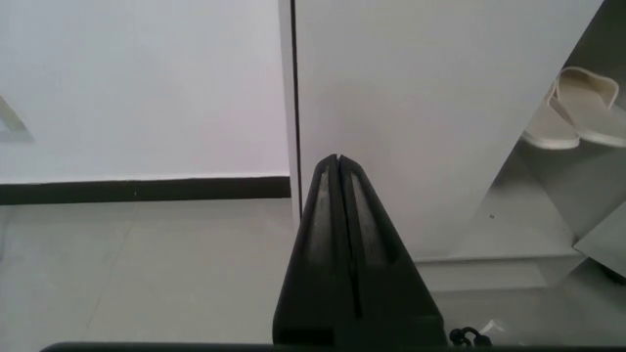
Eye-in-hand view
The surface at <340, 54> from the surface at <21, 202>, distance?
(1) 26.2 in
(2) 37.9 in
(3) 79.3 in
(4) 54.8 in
(2) 37.9 in
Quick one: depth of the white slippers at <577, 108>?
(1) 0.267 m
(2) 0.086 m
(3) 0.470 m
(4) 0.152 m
(3) 0.470 m
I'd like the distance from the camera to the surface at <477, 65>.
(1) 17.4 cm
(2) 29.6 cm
(2) 29.6 cm
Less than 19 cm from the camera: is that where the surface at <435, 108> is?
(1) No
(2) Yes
(1) No
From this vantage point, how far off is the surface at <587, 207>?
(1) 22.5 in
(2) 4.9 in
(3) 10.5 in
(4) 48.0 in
(1) 22.5 in
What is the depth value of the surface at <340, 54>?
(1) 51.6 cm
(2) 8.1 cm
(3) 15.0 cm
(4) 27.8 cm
(4) 27.8 cm
